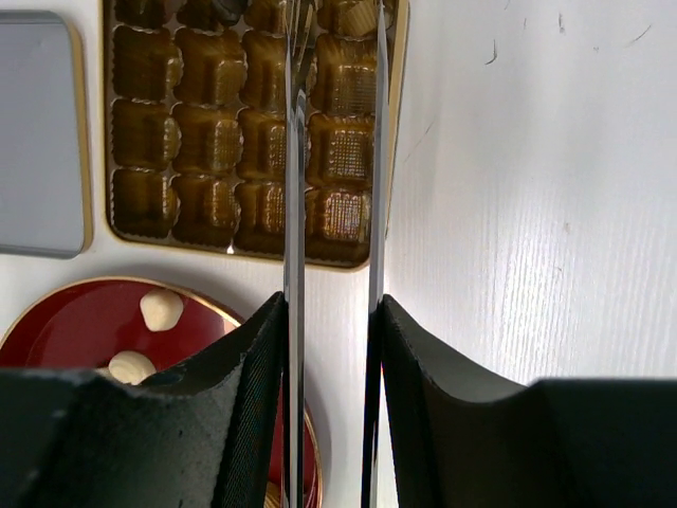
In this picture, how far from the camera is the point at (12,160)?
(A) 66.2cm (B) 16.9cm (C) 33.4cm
C

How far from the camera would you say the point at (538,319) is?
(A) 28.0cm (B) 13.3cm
A

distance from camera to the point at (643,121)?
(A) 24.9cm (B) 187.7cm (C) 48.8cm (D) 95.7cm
A

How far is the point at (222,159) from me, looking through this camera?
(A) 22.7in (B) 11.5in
B

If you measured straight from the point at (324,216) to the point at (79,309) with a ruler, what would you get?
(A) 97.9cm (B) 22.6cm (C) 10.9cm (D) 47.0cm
B

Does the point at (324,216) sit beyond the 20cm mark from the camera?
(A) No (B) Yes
B

